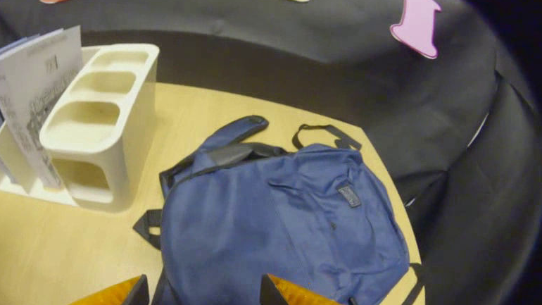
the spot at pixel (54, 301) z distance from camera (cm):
13.1
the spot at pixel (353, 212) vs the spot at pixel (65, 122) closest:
spot at pixel (65, 122)
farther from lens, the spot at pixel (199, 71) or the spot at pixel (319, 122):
spot at pixel (319, 122)
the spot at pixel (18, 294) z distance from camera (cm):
10.2
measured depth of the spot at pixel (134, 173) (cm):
29.2
